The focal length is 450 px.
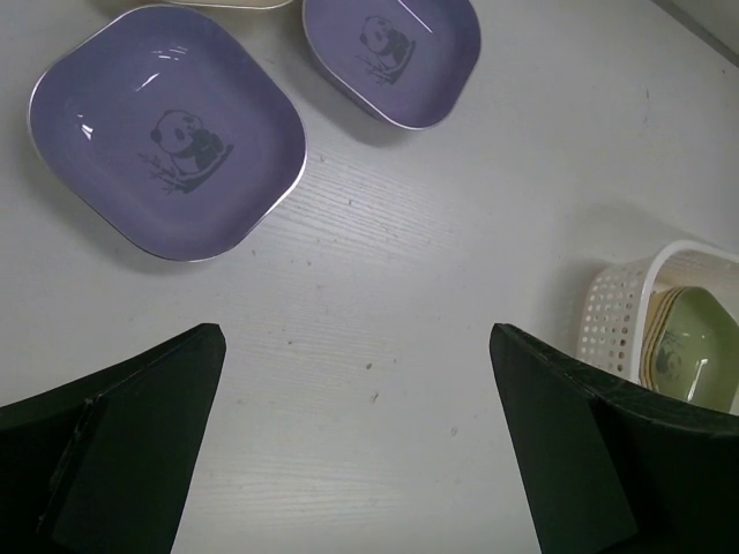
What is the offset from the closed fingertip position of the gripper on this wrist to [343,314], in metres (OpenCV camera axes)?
(-0.018, 0.009, 0.214)

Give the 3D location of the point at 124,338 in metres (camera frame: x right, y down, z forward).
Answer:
(-0.164, 0.036, 0.296)

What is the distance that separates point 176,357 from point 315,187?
0.840 feet

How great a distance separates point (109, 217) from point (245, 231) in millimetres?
80

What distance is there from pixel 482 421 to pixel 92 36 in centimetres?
41.5

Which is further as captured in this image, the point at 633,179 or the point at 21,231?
the point at 633,179

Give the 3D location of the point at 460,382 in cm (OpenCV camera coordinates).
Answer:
(7.9, 9.0, 41.2)

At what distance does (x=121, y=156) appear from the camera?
0.966ft

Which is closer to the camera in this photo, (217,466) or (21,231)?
(21,231)

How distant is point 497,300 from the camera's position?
0.431m

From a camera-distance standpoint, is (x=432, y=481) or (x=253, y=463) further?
(x=432, y=481)

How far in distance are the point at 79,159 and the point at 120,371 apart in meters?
0.238

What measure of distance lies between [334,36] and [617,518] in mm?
378

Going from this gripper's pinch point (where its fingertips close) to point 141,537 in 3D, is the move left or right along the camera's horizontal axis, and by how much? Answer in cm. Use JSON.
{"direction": "left", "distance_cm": 4.5}

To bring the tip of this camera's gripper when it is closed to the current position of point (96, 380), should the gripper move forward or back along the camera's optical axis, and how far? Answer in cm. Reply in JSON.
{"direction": "back", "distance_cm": 5.3}

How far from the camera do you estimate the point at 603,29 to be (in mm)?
502

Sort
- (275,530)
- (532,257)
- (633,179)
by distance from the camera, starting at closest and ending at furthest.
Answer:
(275,530)
(532,257)
(633,179)

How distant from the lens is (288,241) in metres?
0.344

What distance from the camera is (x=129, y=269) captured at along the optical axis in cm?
29.8

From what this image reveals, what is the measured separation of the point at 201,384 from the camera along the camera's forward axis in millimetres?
132

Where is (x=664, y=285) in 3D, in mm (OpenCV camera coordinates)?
(341, 2, 523)

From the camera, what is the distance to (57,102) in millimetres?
263

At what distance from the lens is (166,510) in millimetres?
111

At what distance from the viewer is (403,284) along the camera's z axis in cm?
38.7

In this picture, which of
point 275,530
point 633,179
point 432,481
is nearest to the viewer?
point 275,530

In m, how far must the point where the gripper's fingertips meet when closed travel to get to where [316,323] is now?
0.208

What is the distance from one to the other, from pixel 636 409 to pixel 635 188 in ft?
1.753
